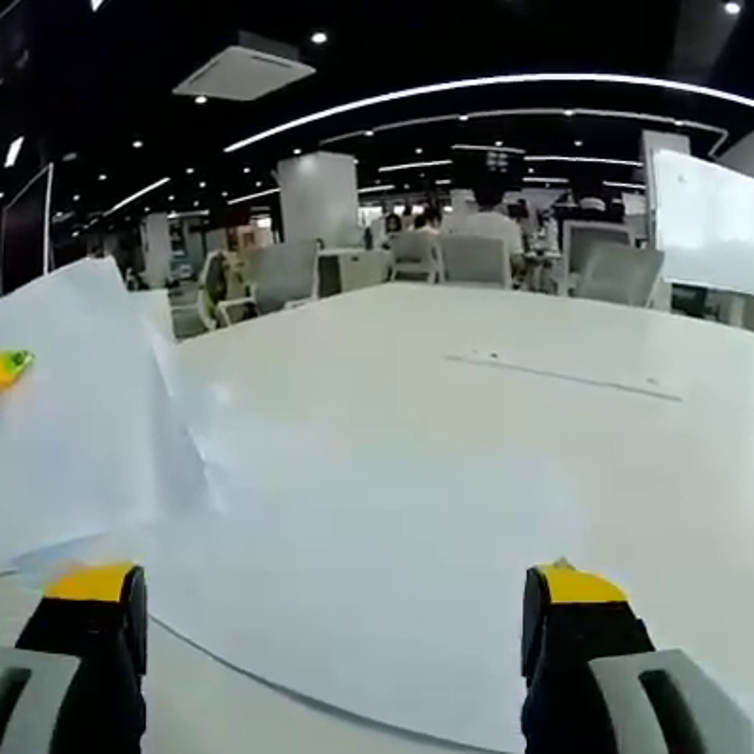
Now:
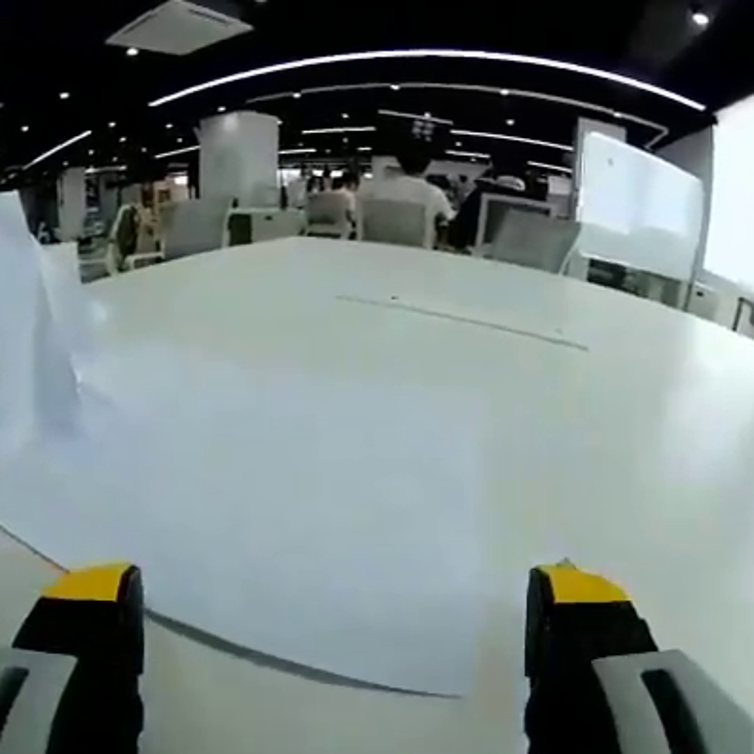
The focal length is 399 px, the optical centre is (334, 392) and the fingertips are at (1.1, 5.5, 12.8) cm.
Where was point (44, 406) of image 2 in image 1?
[166, 485]
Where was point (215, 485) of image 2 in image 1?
[335, 565]
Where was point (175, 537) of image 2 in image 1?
[297, 614]
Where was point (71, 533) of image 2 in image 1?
[199, 612]
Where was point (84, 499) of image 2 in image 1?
[211, 580]
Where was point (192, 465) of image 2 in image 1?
[314, 545]
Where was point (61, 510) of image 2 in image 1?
[189, 591]
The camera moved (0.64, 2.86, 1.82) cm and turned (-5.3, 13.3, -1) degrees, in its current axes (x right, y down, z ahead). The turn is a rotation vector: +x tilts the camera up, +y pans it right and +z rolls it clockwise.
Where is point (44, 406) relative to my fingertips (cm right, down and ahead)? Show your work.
Match in image 1: (166, 485)
Lens distortion: too large to triangulate
Depth by eye ≈ 20.6 cm
Right of the camera ≈ -18.5 cm
Down from the camera ≈ 0.9 cm
Offset = (right, down, depth) - fingertips = (-18.5, 0.9, 20.6) - (1.1, 5.5, 12.8) = (-19.6, -4.6, 7.8) cm
Between the fingers? no
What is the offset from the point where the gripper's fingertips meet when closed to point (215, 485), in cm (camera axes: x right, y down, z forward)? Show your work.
Match in image 1: (335, 565)
Lens distortion: too large to triangulate
Depth by eye ≈ 17.5 cm
Right of the camera ≈ -5.5 cm
Down from the camera ≈ 4.3 cm
Offset = (right, down, depth) - fingertips = (-5.5, 4.3, 17.5) - (1.1, 5.5, 12.8) = (-6.6, -1.2, 4.7) cm
Between the fingers? no
